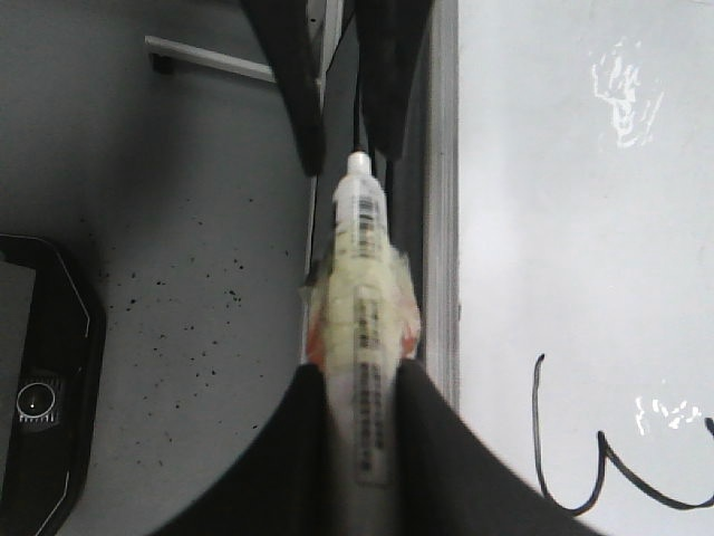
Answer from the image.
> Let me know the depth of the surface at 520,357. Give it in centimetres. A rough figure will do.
approx. 27 cm
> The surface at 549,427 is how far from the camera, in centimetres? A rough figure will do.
approx. 26 cm
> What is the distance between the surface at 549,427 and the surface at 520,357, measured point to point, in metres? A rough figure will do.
approx. 0.03 m
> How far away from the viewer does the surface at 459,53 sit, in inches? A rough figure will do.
approx. 13 in
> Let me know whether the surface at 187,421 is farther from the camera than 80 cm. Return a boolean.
true
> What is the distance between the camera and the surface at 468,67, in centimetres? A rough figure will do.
approx. 33 cm
